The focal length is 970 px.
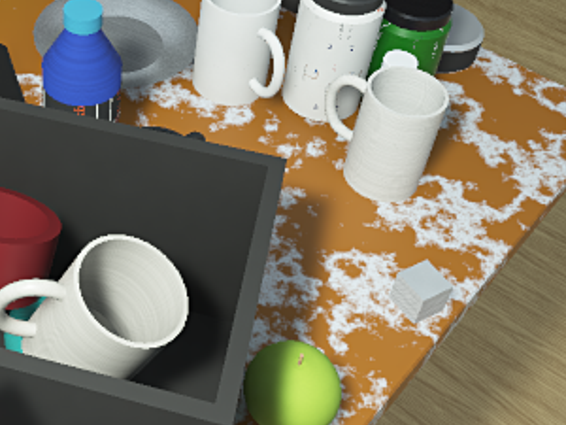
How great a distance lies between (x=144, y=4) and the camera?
3.253 ft

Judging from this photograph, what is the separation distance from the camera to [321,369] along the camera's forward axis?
2.185ft

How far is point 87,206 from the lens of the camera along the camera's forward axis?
0.680 metres

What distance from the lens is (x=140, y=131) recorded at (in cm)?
63.0

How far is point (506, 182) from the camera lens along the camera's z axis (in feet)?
2.976

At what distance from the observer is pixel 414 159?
833 millimetres

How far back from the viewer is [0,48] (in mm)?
914

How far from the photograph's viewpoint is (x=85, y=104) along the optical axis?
2.415 ft

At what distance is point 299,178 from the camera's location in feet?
2.849
